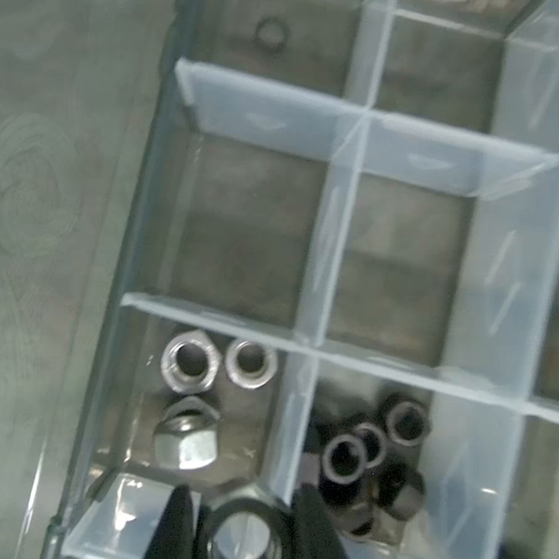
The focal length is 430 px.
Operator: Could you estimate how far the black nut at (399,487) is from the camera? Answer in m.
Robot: The black nut at (399,487) sits about 0.169 metres away.
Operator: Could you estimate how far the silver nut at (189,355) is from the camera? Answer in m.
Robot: The silver nut at (189,355) sits about 0.188 metres away.
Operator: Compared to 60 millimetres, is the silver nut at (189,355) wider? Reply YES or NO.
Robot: NO
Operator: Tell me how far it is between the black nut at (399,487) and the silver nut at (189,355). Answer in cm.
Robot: Just about 9.8 centimetres.
